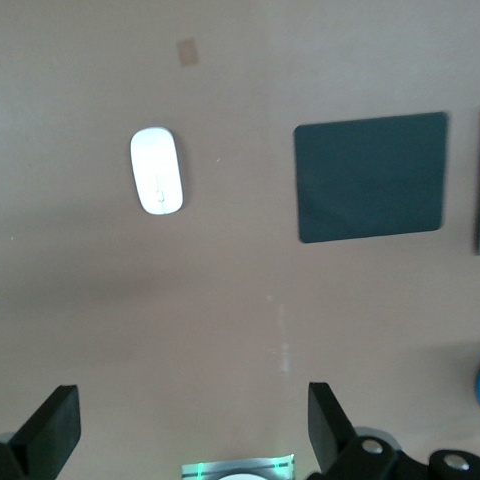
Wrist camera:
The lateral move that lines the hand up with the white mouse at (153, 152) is 7.7 centimeters left.
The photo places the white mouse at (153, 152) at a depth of 50.2 centimeters.
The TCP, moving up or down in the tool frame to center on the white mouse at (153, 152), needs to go 15.1 centimeters up.
